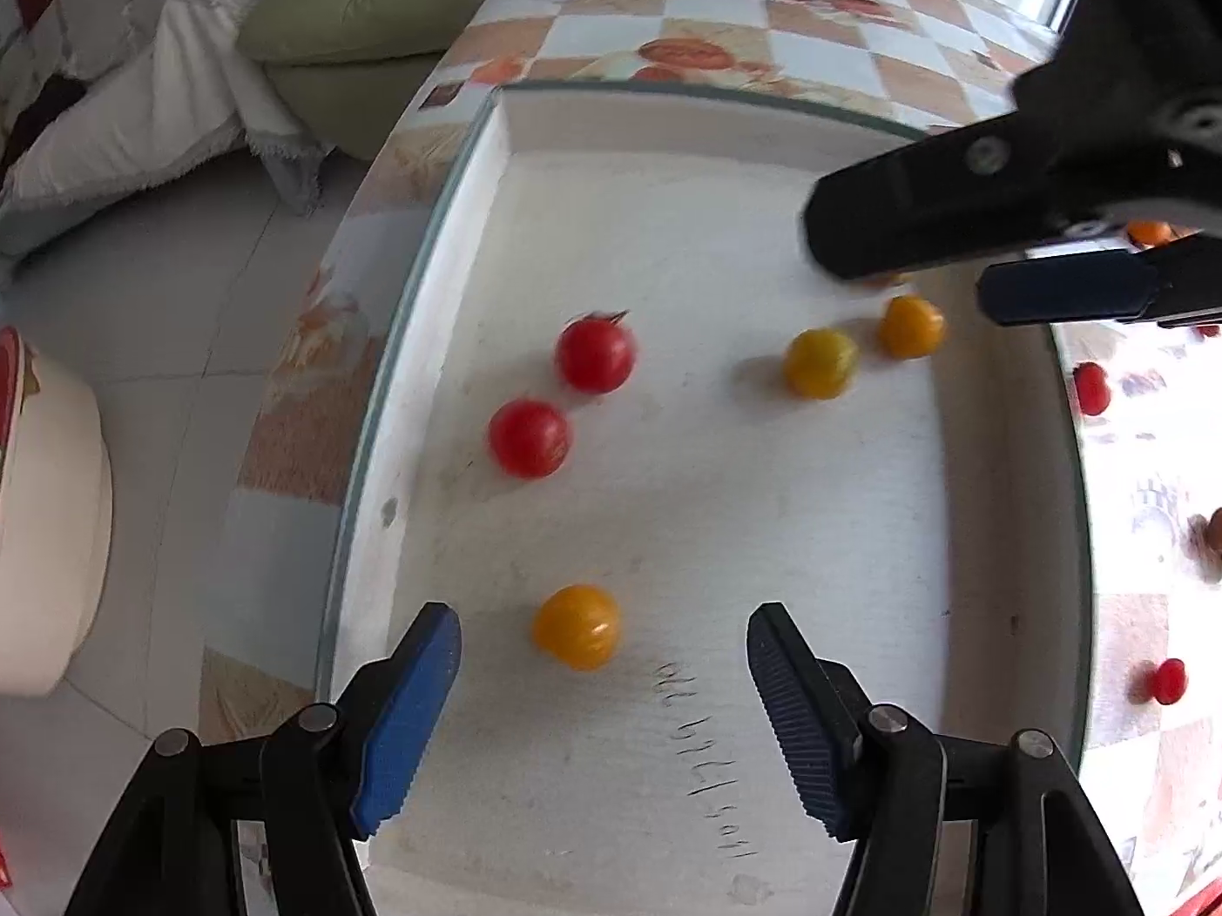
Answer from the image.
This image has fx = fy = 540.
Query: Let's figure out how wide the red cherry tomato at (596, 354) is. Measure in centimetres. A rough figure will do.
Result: 2 centimetres wide.
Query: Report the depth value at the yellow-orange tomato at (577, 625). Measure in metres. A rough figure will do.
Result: Around 0.12 metres.
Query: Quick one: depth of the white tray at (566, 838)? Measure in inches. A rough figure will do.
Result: Around 5 inches.
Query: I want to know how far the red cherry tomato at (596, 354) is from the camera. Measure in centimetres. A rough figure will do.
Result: It's 15 centimetres away.
